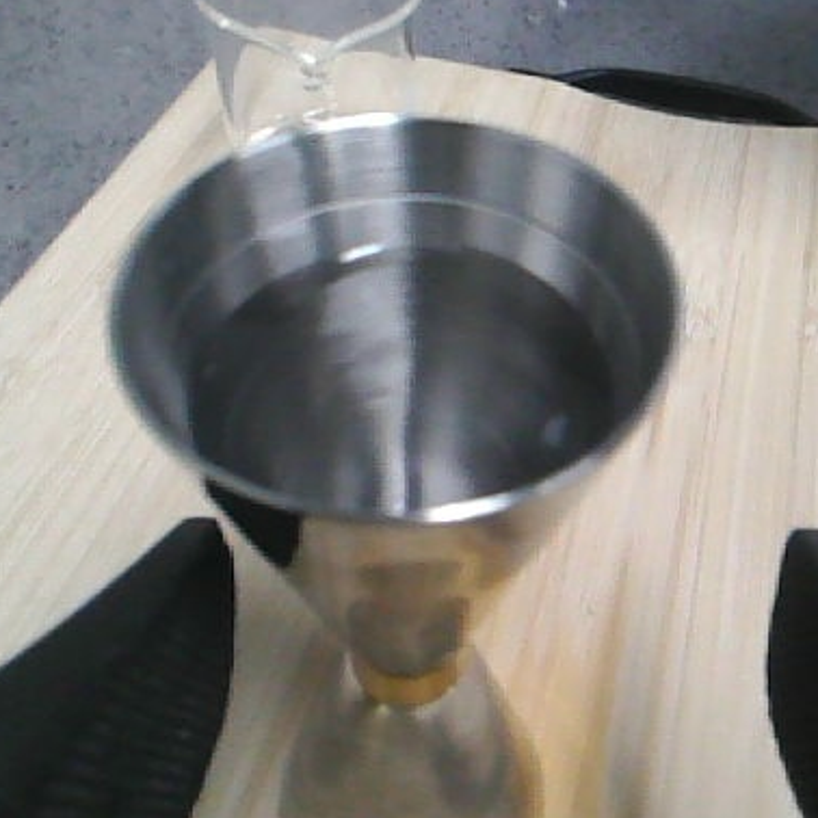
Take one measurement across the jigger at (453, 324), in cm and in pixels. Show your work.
Physical size: about 4.5 cm
Opposite edges: (225, 511), (619, 190)
Size in pixels = sqrt((619 - 225)^2 + (511 - 190)^2) = 508 px
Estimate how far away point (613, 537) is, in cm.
20.7
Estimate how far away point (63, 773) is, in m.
0.07
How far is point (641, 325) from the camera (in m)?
0.10
